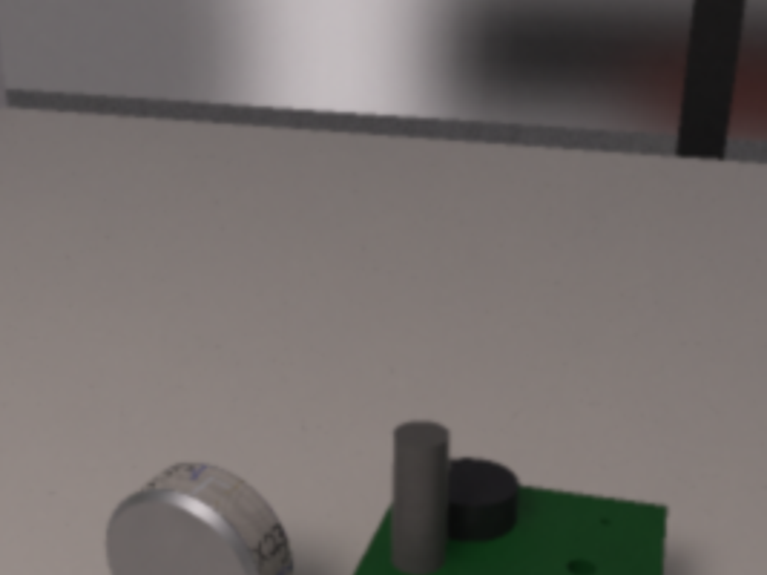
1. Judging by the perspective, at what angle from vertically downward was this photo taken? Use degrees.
71°
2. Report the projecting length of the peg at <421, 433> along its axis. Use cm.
6.4 cm
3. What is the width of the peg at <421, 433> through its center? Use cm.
2.5 cm
